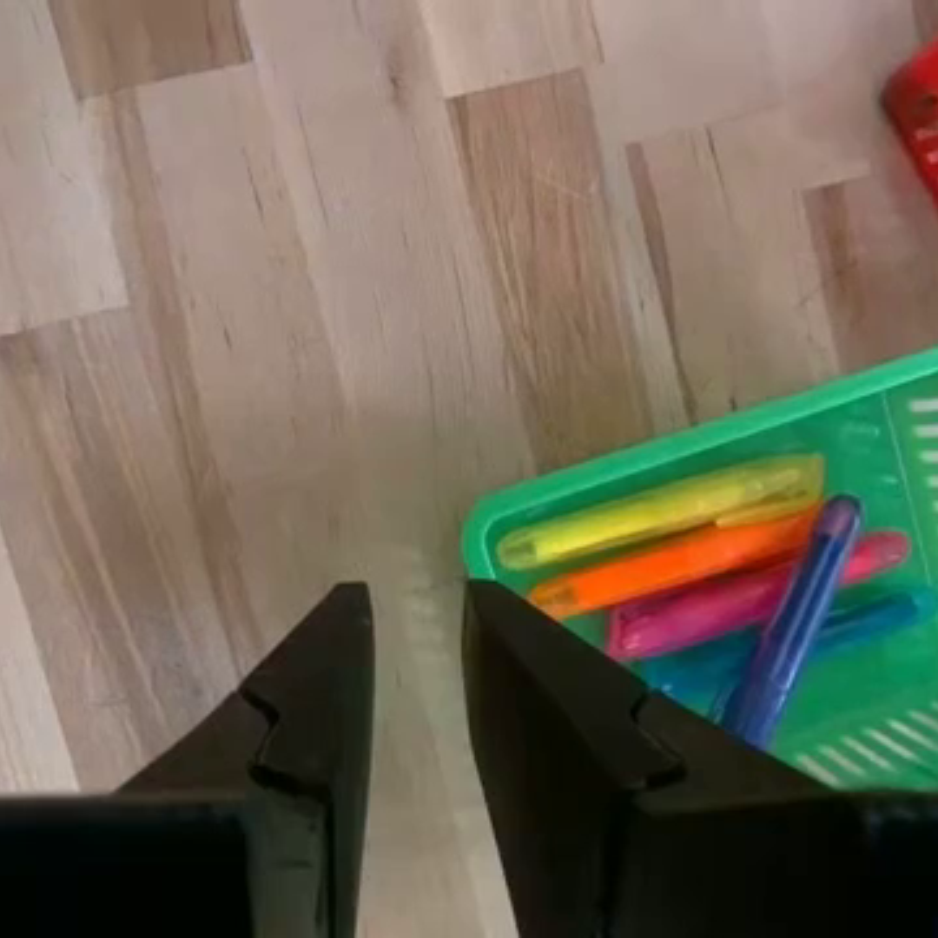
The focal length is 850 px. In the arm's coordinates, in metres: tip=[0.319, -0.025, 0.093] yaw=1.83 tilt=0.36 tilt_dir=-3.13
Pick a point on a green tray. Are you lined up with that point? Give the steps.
Green tray: at (850, 574)
Where the gripper would land: (351, 538)
Offset right in the picture ≈ 0.132 m
Offset up in the picture ≈ -0.011 m
Picture right, in the arm's axes = (cos(yaw), sin(yaw)) = (cos(1.83), sin(1.83)) = (-0.256, 0.967)
Picture up, in the arm's axes = (-sin(yaw), cos(yaw)) = (-0.967, -0.256)
Move = offset right * picture right + offset up * picture up = 0.132 * (-0.256, 0.967) + (-0.011) * (-0.967, -0.256) = (-0.023, 0.130) m
Target = tip + move = (0.319, -0.025) + (-0.023, 0.130) = (0.296, 0.105) m
Length of the move = sqrt((-0.023)^2 + 0.130^2) = 0.132 m
Lined up (within 0.02 m)? 0.132 >= 0.02, so no
